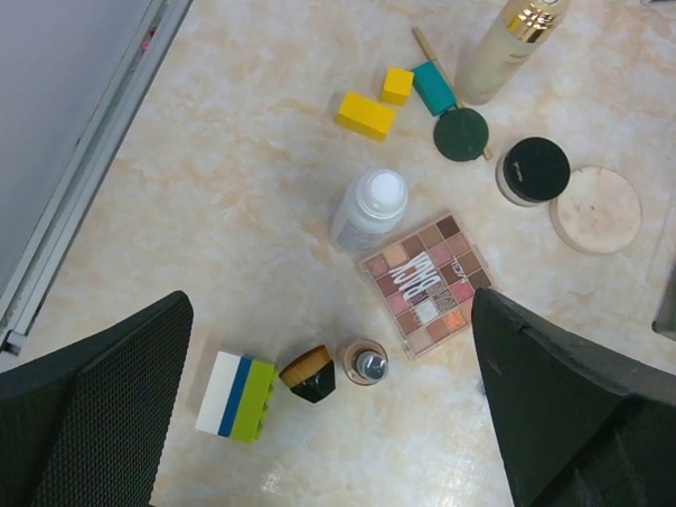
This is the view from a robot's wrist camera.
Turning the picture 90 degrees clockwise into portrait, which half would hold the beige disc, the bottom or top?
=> bottom
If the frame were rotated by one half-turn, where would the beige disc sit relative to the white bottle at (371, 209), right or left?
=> left
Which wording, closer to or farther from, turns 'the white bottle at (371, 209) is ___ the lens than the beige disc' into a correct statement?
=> closer to
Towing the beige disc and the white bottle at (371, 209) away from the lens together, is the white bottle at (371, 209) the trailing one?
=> yes
